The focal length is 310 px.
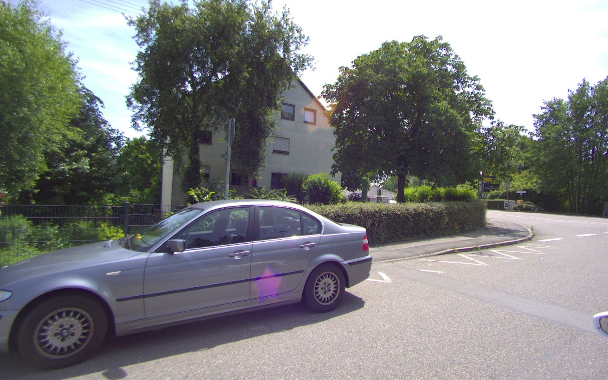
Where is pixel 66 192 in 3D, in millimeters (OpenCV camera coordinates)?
(-8218, 4, 10696)

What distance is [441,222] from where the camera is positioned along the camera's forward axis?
445 inches

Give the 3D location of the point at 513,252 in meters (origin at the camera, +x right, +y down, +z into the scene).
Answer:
(5.54, 1.54, 8.33)

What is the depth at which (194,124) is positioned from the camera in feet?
59.6

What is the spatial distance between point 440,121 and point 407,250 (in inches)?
275

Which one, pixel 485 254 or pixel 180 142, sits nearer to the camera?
pixel 485 254

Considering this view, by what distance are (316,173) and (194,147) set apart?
27.3 ft

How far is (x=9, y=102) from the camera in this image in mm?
8926

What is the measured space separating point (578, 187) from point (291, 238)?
4088 centimetres

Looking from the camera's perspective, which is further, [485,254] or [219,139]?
[219,139]

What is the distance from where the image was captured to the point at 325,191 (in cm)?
2168

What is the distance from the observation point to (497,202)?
133 feet

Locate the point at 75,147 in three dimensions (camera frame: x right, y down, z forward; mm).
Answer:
(-8367, -1577, 11309)

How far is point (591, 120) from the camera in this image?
34.3m

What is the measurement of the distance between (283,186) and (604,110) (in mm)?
33766

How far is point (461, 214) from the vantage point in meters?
12.3

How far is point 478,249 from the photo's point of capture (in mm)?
8843

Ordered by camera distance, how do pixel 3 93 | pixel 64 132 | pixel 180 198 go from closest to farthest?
pixel 3 93, pixel 64 132, pixel 180 198

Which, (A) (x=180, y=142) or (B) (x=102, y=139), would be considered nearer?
(B) (x=102, y=139)

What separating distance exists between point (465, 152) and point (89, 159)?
50.7 feet

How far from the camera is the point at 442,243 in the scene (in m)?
9.25

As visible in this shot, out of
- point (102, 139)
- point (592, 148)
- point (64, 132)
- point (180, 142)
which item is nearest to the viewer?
point (64, 132)

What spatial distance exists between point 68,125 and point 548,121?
4838cm
